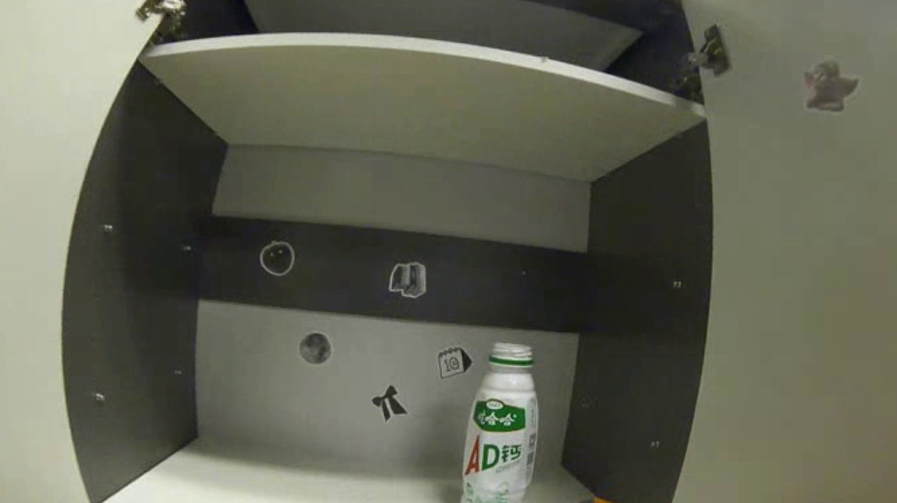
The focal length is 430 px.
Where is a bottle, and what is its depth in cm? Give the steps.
Position in the image: (500, 445)
Endpoints: (466, 435), (537, 444)
Apparent span = √((537 - 466)² + (444 - 435)²) = 72 px
Physical span ≈ 6.2 cm
Depth = focal length · physical span / apparent span = 430 · 6.2 / 72 = 37.0 cm
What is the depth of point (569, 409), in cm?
55.4
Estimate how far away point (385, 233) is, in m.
0.51
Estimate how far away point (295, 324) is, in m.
0.48
